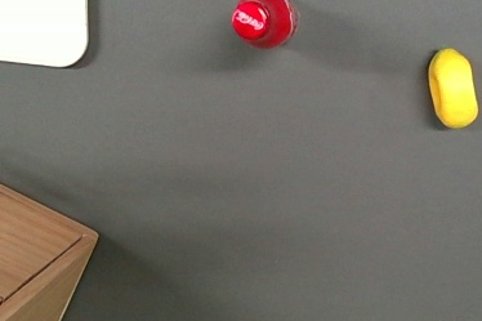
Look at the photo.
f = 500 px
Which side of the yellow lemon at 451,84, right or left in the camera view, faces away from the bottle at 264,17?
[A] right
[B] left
A

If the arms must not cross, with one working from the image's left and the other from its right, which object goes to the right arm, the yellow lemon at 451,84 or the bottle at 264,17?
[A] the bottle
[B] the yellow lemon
B

